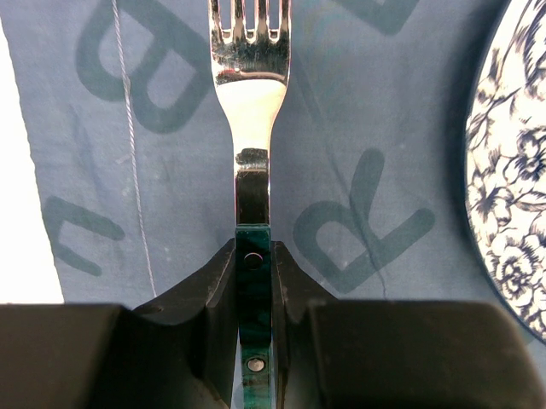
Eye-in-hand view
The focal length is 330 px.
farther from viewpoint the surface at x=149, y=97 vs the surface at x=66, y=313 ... the surface at x=149, y=97
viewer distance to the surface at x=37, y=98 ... 14.3 centimetres
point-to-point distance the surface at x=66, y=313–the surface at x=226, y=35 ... 10.0 centimetres
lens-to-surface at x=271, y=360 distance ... 12.4 centimetres
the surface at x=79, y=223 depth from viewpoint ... 15.8 centimetres
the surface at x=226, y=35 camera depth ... 10.7 centimetres
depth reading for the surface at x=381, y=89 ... 13.4 centimetres
